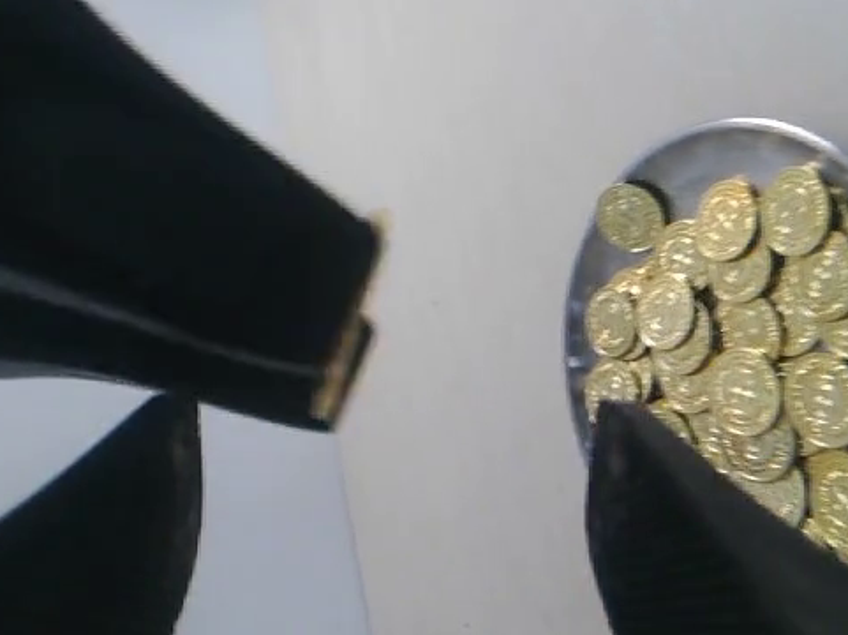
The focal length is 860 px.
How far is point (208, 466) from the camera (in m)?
0.705
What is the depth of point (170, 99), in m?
0.105
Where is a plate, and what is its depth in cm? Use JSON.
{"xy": [753, 149], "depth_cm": 35.4}
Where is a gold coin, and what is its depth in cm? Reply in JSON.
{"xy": [632, 216], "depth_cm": 41.4}
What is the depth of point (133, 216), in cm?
10.3
